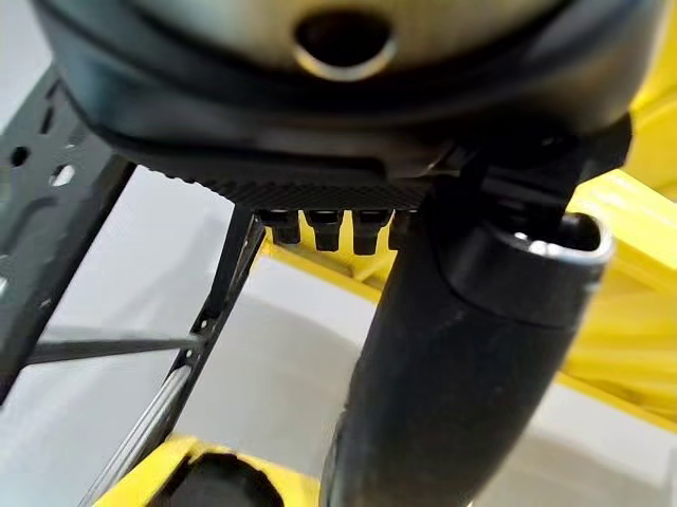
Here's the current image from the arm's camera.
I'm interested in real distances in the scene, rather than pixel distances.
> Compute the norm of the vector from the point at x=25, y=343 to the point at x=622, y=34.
Roughly 24.7cm
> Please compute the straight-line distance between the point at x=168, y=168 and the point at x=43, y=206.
Roughly 17.1cm
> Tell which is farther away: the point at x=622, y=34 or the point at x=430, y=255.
The point at x=430, y=255
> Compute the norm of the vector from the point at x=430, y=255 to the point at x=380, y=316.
Roughly 2.5cm
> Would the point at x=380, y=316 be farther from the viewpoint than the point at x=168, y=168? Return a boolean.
True
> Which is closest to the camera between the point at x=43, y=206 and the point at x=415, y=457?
The point at x=415, y=457
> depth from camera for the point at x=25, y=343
Roughly 16.1cm
